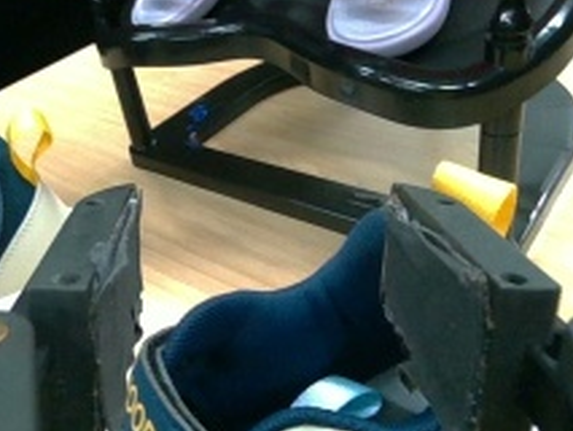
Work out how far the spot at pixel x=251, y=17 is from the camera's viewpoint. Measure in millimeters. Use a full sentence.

Along the camera's viewing axis, the spot at pixel x=251, y=17 is 303 mm out.

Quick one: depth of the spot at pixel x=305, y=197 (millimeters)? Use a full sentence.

Looking through the camera, the spot at pixel x=305, y=197 is about 344 mm away.

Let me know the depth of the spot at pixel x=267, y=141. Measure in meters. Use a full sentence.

The spot at pixel x=267, y=141 is at a depth of 0.423 m.

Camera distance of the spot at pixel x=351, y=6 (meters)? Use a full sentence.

The range from the camera to the spot at pixel x=351, y=6 is 0.268 m.

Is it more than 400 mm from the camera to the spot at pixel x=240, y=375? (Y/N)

N

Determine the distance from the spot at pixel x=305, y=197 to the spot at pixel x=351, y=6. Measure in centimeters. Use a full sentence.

As the crow flies, the spot at pixel x=305, y=197 to the spot at pixel x=351, y=6 is 11.5 cm.

